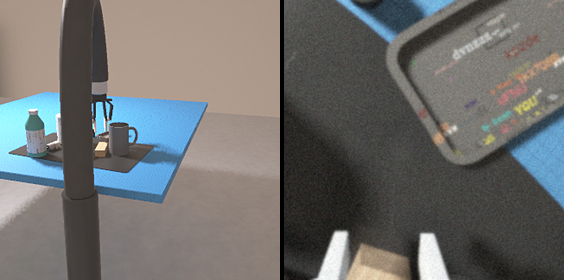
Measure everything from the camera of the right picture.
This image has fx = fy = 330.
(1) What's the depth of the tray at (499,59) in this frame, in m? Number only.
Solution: 0.178
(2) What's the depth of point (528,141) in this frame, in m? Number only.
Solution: 0.200
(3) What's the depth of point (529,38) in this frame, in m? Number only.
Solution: 0.177
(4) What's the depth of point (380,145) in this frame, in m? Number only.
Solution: 0.186
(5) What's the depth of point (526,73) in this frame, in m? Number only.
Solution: 0.182
